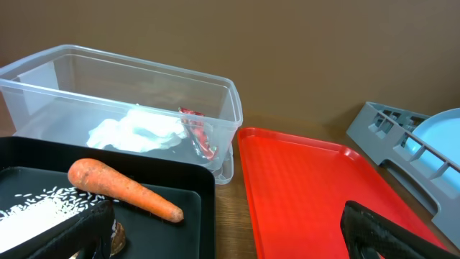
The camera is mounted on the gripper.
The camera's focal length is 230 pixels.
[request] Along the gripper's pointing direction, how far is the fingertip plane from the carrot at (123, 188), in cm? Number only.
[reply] 14.2
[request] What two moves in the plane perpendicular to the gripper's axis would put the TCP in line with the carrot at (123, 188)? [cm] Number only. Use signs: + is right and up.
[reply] (-12.4, -10.8)
